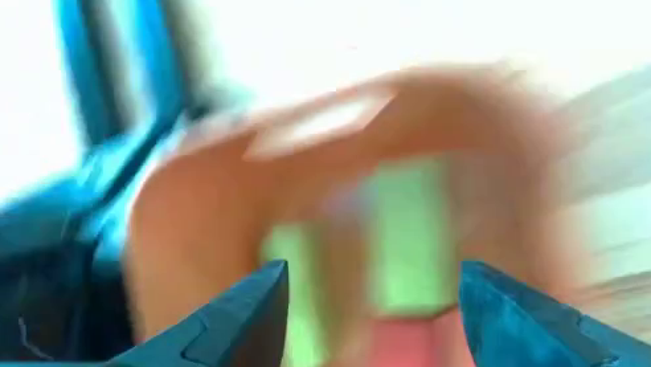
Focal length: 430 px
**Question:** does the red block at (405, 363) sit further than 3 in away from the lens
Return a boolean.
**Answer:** True

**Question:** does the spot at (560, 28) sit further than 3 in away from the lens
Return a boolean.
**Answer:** True

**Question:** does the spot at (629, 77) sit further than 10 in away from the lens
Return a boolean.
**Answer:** False

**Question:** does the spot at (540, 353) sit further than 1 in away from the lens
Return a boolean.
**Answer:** True

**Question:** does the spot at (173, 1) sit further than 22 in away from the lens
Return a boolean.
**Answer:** False

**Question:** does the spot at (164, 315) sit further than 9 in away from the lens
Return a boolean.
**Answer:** False

